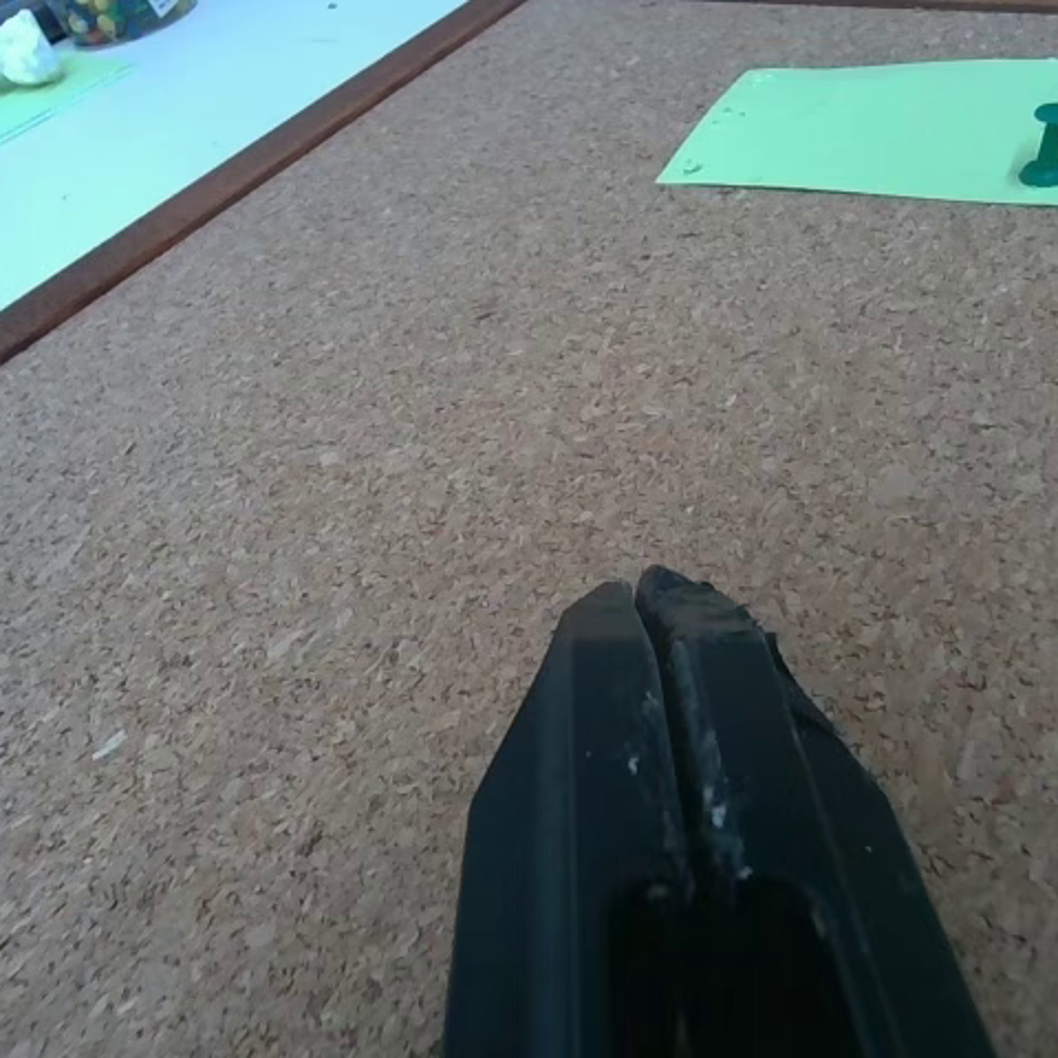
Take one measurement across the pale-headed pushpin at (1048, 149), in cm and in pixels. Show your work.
Real size ~ 1.5 cm
Endpoints: (1042, 186), (1056, 103)
Apparent size = sqrt((1056 - 1042)**2 + (186 - 103)**2) = 84 px
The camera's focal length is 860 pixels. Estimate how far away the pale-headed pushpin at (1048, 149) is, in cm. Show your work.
Distance = focal length * real size / apparent size = 860 * 1.5 / 84 = 15.4 cm
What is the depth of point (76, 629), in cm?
12.9
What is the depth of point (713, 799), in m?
0.062
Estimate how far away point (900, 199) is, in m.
0.155
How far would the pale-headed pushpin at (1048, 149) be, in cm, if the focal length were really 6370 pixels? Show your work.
Distance = focal length * real size / apparent size = 6370 * 1.5 / 84 = 113.8 cm
